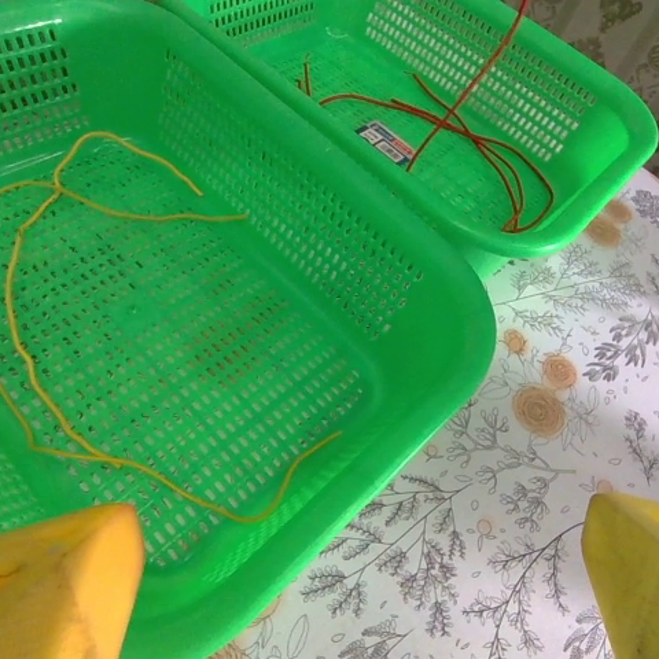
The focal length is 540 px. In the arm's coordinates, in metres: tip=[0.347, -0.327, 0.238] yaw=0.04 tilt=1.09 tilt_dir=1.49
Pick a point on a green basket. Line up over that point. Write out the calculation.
Green basket: at (205, 350)
Where the gripper would land: (271, 646)
Error right in the picture ≈ -0.056 m
Error up in the picture ≈ 0.163 m
Picture right, in the arm's axes = (cos(yaw), sin(yaw)) = (cos(0.04), sin(0.04)) = (0.999, 0.040)
Picture up, in the arm's axes = (-sin(yaw), cos(yaw)) = (-0.040, 0.999)
Move = error right · picture right + error up · picture up = -0.056 · (0.999, 0.040) + 0.163 · (-0.040, 0.999) = (-0.062, 0.161) m
New position = tip + move = (0.347, -0.327) + (-0.062, 0.161) = (0.285, -0.166) m
Distance to move = √((-0.062)² + 0.161²) = 0.173 m
Lined up already (within 0.02 m)? 0.173 ≥ 0.02, so no
